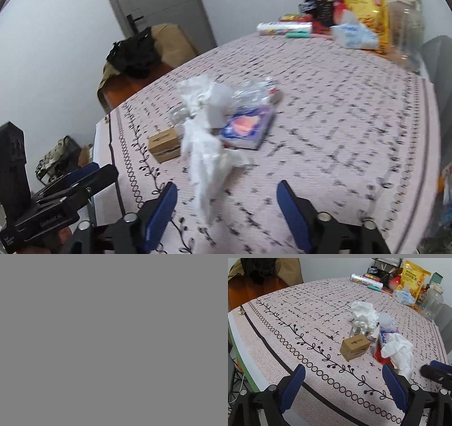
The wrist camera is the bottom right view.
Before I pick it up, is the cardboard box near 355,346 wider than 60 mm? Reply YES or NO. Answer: NO
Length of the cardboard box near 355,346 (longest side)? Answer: Probably 56 mm.
